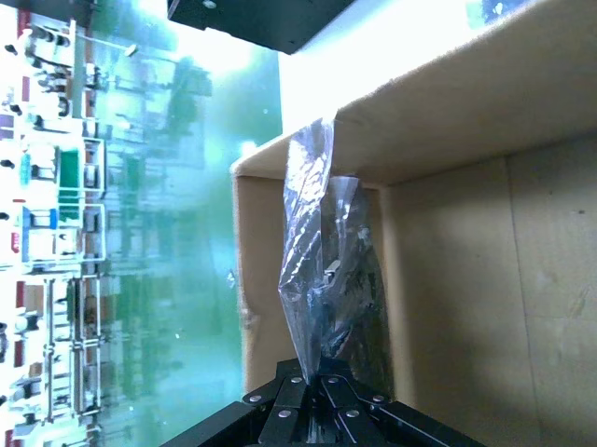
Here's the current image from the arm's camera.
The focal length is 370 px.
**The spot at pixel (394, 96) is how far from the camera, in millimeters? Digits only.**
161

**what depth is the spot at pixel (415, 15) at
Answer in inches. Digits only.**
13

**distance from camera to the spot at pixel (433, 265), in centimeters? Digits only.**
31

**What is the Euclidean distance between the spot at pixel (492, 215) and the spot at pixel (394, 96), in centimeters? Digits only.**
16

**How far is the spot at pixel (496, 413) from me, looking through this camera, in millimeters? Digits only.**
268

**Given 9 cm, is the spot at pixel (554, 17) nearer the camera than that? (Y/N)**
N

